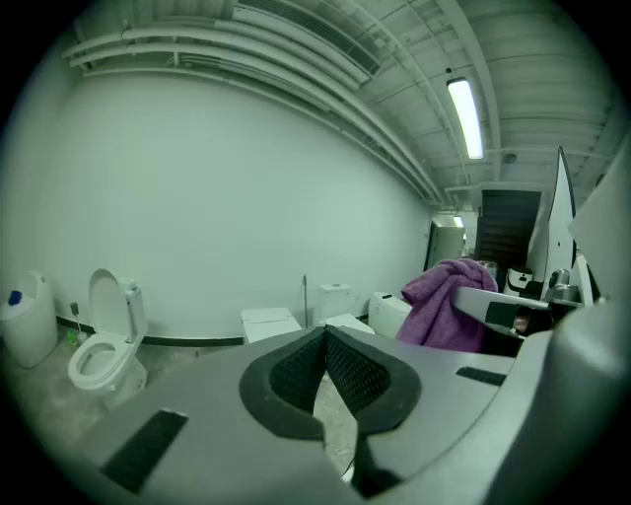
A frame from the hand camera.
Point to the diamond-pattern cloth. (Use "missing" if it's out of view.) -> missing
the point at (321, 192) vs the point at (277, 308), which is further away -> the point at (321, 192)
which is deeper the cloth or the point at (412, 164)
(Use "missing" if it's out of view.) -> the point at (412, 164)
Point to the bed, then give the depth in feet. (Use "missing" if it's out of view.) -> missing
